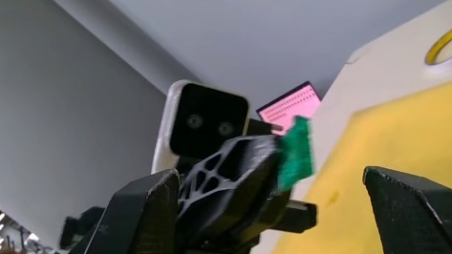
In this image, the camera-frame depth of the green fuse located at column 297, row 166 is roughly 10 cm.
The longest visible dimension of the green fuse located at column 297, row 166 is 2 cm.
